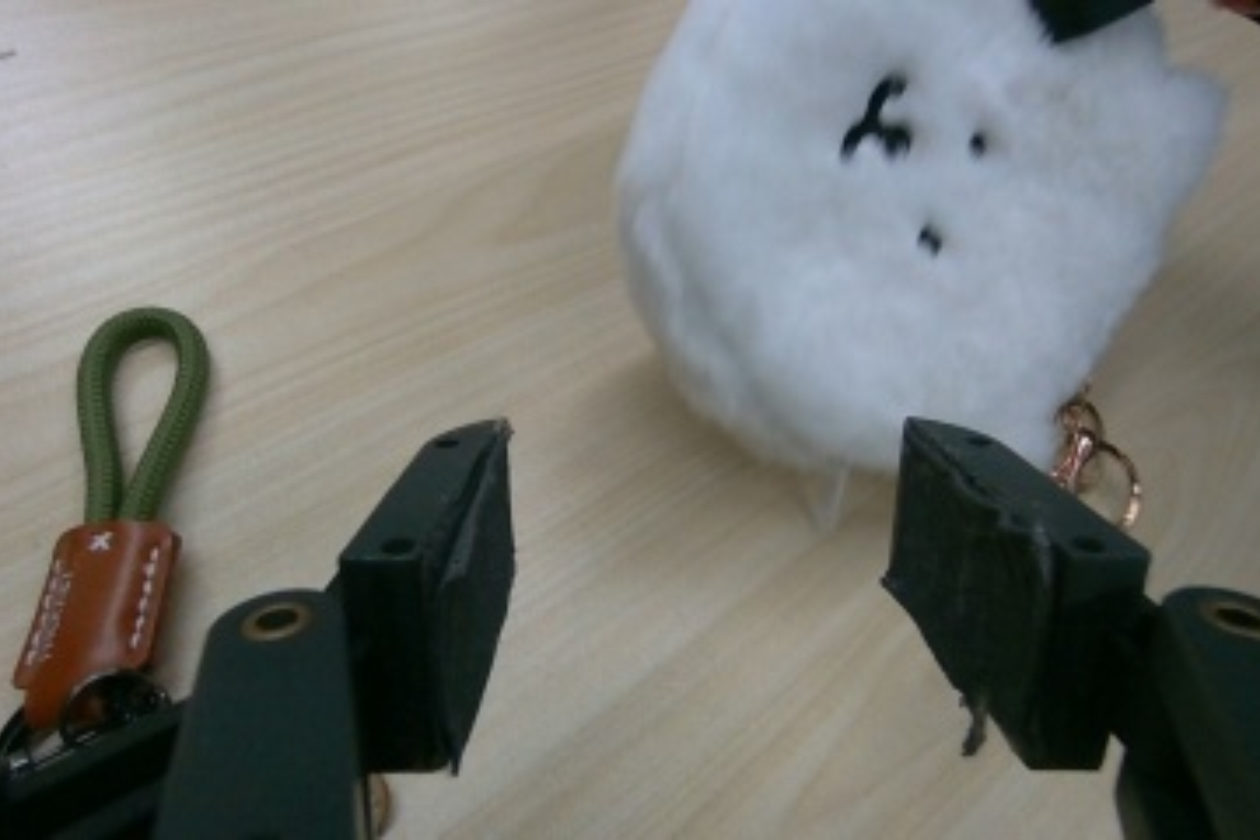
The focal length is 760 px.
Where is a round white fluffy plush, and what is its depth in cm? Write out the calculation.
Position in the image: (887, 271)
Opposite edges: (624, 236), (1163, 236)
Size in the image = 1163 - 624 = 539 px
Actual size ~ 12.8 cm
Depth = focal length * actual size / size in the image = 760 * 12.8 / 539 = 18.0 cm
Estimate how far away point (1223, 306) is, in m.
0.302
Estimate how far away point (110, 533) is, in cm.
15.3
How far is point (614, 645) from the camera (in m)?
0.174
